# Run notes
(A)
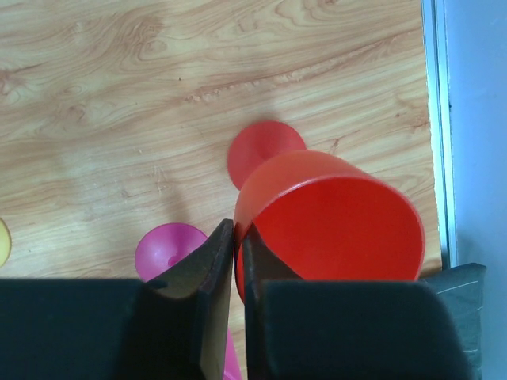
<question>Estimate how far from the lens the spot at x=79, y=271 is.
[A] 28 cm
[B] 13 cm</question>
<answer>A</answer>
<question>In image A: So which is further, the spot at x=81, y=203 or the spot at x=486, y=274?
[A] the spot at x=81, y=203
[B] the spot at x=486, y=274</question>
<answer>B</answer>
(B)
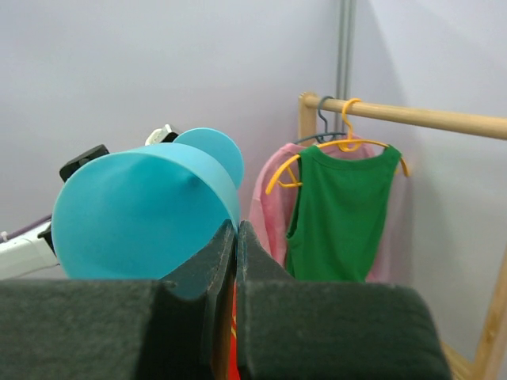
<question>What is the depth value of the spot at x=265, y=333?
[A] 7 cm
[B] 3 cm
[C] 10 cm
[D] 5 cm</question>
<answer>B</answer>
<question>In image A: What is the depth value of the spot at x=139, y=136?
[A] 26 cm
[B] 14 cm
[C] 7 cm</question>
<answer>A</answer>
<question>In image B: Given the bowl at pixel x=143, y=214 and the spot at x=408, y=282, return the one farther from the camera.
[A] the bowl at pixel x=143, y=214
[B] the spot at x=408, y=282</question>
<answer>B</answer>
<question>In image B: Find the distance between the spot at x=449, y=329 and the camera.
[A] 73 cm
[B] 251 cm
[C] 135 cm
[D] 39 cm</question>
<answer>A</answer>
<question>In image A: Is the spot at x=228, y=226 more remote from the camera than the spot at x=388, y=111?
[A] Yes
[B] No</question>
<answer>B</answer>
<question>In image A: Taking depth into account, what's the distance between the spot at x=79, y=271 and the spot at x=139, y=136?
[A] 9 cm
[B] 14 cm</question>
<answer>B</answer>
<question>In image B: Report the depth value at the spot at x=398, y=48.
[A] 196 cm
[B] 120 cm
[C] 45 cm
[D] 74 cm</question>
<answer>D</answer>
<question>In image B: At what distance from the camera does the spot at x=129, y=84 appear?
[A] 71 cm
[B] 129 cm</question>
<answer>A</answer>
